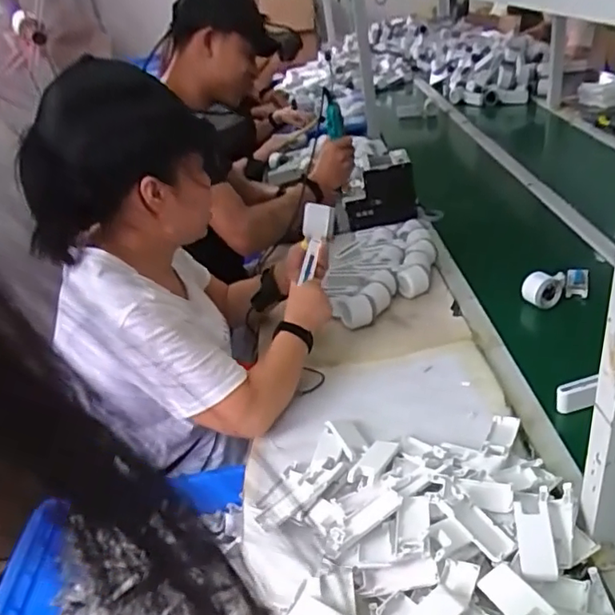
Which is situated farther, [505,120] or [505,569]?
[505,120]

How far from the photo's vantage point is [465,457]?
0.730m

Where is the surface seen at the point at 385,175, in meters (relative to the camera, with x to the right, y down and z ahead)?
(0.193, -0.293, 1.446)

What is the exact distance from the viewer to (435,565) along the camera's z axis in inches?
22.85

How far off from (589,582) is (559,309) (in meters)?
0.630

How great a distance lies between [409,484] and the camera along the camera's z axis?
681mm

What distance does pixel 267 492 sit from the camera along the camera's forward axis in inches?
30.05

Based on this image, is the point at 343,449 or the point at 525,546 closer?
the point at 525,546

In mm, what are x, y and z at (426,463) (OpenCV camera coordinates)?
(157, 206, 723)

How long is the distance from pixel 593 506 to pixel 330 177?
111.6 centimetres

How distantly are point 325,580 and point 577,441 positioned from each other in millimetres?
445

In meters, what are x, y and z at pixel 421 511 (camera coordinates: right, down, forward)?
(0.133, 0.239, 0.633)

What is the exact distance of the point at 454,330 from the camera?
1083 mm

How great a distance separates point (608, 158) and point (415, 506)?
1.727m

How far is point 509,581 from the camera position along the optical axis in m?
0.536

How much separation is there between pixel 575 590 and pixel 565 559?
36 millimetres

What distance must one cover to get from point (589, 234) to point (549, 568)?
44.73 inches

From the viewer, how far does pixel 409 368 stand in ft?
3.160

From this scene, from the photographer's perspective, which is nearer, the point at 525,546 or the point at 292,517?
the point at 525,546

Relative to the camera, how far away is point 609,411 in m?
0.513

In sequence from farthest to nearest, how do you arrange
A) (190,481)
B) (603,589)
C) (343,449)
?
1. (190,481)
2. (343,449)
3. (603,589)

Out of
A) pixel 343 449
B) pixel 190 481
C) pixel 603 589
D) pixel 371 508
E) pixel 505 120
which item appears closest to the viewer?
pixel 603 589

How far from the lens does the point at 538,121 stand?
2285 millimetres
